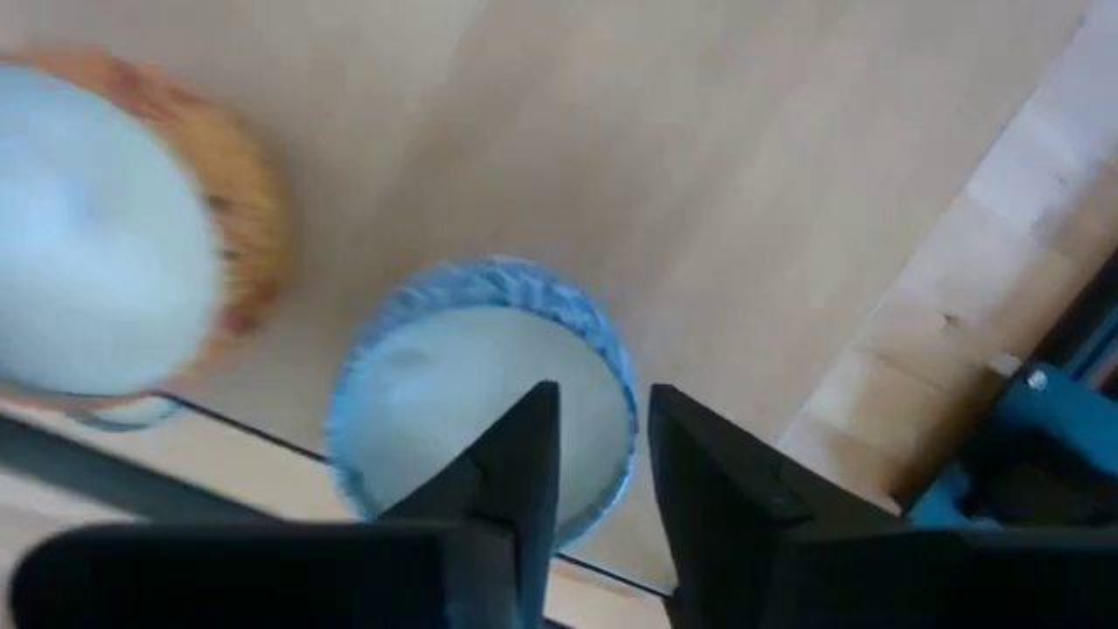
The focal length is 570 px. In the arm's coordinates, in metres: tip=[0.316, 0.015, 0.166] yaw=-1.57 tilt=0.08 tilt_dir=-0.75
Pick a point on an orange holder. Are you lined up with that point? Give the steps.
Orange holder: at (123, 245)
Spot straight below the gripper: (611, 408)
Error right in the picture ≈ -0.085 m
Error up in the picture ≈ 0.031 m
Picture right, in the arm's axes = (cos(yaw), sin(yaw)) = (cos(-1.57), sin(-1.57)) = (0.001, -1.000)
Picture up, in the arm's axes = (-sin(yaw), cos(yaw)) = (1.000, 0.001)
Move = error right * picture right + error up * picture up = -0.085 * (0.001, -1.000) + 0.031 * (1.000, 0.001) = (0.031, 0.085) m
New position = tip + move = (0.316, 0.015) + (0.031, 0.085) = (0.347, 0.100) m
Distance to move = sqrt(0.031^2 + 0.085^2) = 0.090 m
Lined up (within 0.02 m)? 0.090 >= 0.02, so no
